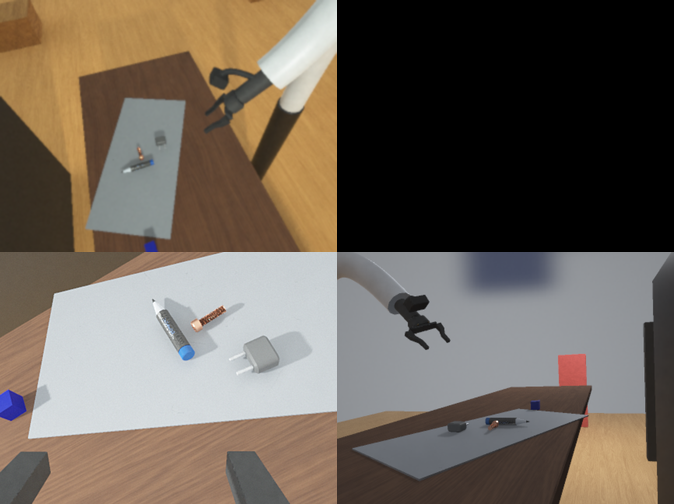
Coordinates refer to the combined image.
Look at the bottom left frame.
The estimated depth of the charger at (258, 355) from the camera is 30 cm.
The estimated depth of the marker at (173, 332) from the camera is 35 cm.
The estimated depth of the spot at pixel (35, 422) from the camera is 37 cm.
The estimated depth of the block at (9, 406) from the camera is 37 cm.
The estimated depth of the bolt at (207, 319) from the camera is 35 cm.
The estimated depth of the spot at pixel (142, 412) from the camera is 34 cm.
